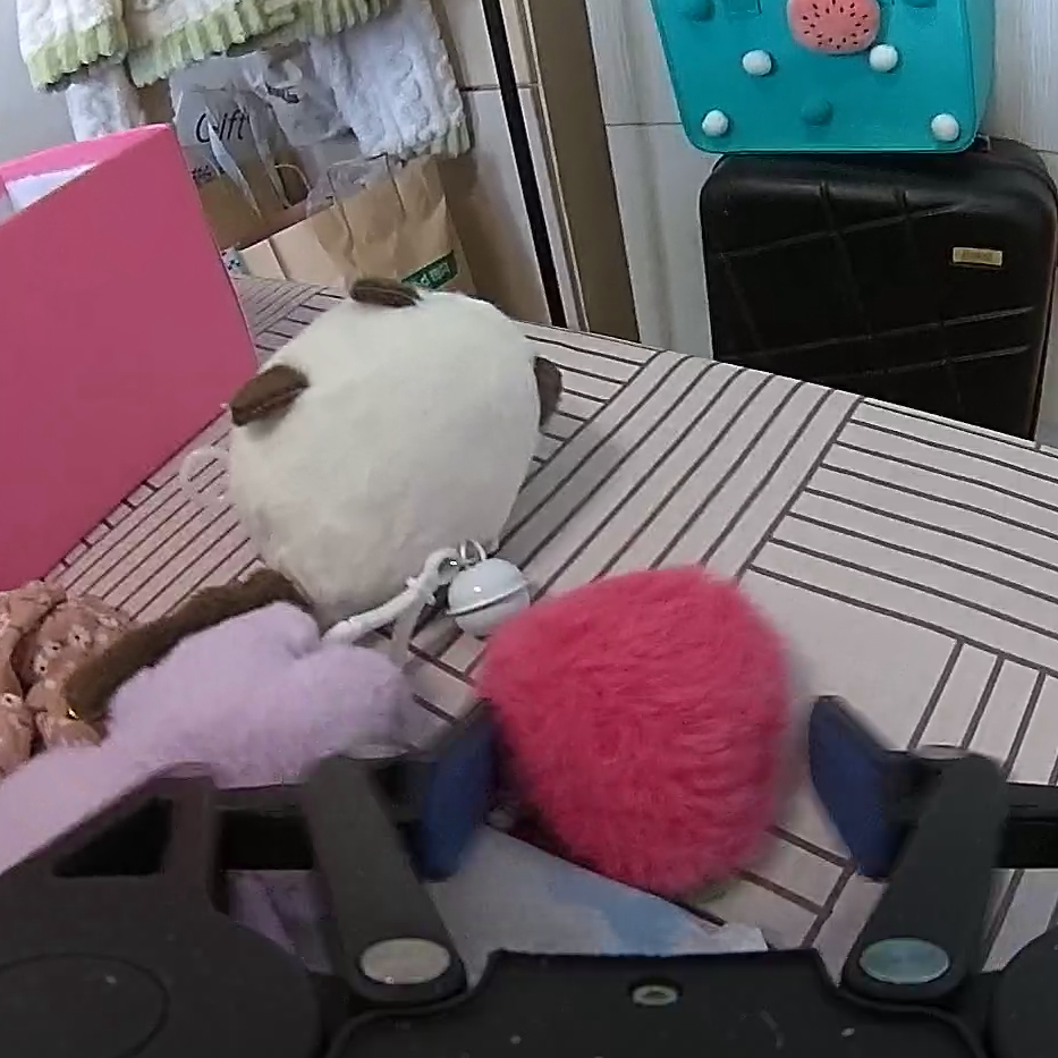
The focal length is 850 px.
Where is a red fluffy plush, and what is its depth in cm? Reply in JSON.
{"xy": [643, 729], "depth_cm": 12.9}
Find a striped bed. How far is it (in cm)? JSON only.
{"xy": [1006, 559], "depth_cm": 18.7}
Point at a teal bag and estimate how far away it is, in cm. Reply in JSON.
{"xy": [824, 49], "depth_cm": 63.2}
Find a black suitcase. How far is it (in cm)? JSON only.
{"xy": [881, 287], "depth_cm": 73.2}
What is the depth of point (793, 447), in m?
0.23
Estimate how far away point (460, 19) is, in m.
1.03
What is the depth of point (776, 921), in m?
0.13
